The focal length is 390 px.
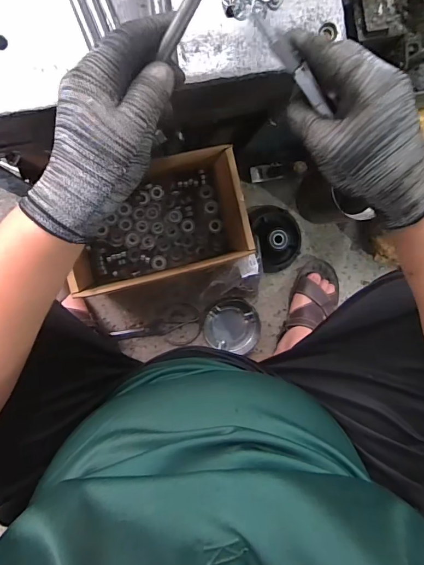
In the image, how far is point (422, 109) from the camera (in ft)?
2.547

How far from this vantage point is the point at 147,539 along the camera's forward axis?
27.0 cm

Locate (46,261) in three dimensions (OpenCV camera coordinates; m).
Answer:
(-0.125, -0.016, 0.293)

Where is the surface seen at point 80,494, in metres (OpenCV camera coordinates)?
(-0.096, 0.154, 0.282)

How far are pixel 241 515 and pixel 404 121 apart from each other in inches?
12.23

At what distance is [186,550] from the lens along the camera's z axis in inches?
10.53

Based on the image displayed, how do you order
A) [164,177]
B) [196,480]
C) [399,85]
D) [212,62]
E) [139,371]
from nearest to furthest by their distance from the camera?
1. [399,85]
2. [196,480]
3. [212,62]
4. [139,371]
5. [164,177]

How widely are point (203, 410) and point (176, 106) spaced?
59.8cm

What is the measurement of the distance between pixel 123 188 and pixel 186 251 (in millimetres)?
530

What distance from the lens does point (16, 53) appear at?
364 mm

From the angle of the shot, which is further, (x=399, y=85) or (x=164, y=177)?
(x=164, y=177)

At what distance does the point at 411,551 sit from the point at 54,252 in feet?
1.053

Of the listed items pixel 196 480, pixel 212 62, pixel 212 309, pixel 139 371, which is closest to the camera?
pixel 196 480

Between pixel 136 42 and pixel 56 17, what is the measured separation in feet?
0.505

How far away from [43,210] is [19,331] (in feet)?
0.337

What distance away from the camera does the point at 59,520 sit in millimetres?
259

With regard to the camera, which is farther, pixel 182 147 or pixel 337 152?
pixel 182 147

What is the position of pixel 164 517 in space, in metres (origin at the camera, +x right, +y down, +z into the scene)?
(-0.035, 0.173, 0.286)

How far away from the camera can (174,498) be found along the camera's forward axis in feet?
0.974

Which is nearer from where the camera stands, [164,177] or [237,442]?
[237,442]

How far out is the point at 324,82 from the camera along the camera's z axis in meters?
0.290

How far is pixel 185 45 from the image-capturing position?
0.387m

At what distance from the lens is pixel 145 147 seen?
0.271m
